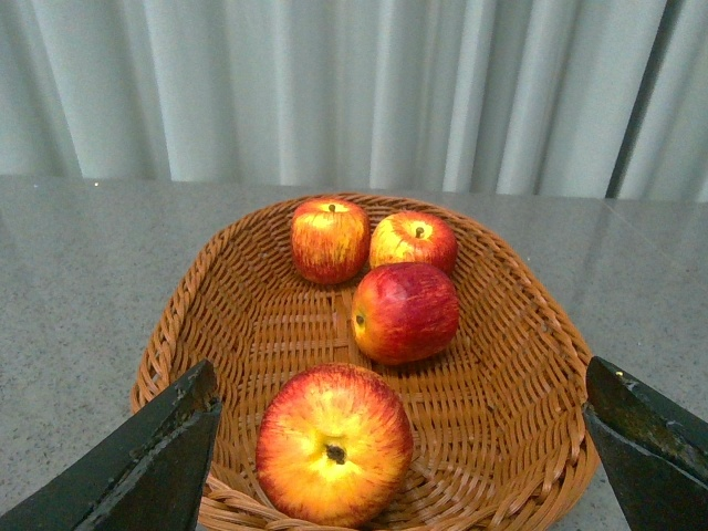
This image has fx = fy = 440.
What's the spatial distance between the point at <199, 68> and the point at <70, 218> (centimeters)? ~25.9 cm
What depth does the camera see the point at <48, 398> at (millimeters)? The depth is 288 mm.
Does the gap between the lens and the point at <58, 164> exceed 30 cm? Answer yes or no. yes
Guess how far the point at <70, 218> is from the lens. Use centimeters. It's roughly 54.4 cm from the lens.
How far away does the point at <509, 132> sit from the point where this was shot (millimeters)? That's 623 mm.
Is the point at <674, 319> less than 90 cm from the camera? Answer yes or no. yes
